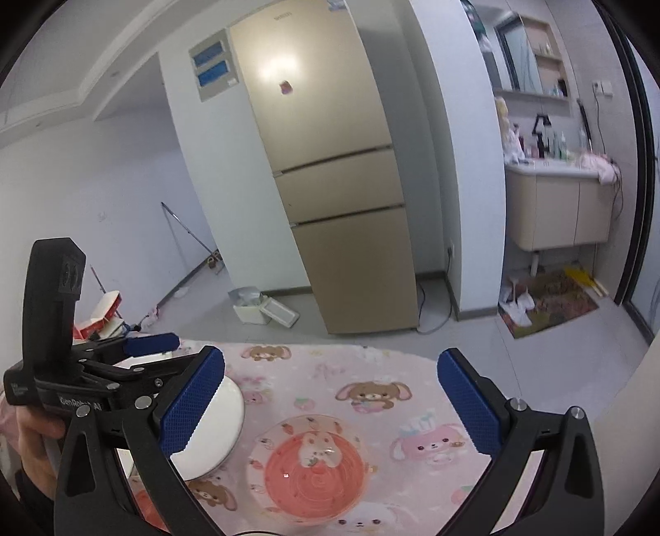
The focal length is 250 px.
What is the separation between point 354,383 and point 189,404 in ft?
0.951

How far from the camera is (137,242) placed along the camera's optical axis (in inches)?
88.98

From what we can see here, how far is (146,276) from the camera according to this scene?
236.4cm

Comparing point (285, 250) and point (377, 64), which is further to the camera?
point (285, 250)

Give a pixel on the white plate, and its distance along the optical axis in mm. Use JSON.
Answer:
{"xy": [214, 429], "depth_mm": 295}

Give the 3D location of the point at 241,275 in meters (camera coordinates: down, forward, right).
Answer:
(0.004, 2.084, -0.744)

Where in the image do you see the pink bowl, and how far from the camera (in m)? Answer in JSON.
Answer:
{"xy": [312, 468], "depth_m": 0.220}

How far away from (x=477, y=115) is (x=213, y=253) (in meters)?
3.472

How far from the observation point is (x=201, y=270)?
319.4 centimetres

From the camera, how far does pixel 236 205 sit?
1736 millimetres

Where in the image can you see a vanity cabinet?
[561,206]

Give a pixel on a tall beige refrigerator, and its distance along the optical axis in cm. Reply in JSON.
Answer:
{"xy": [331, 172], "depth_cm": 97.7}

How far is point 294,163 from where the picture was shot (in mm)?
983

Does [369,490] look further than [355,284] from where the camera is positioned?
No

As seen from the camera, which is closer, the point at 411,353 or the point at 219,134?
the point at 411,353

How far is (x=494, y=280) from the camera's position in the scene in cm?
114.2

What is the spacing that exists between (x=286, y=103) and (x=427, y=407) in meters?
1.079

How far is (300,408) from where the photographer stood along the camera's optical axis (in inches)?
12.21

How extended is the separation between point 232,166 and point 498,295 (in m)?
1.884

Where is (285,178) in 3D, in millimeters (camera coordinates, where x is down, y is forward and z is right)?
(-418, 1028, -188)

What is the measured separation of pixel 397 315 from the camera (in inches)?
51.10
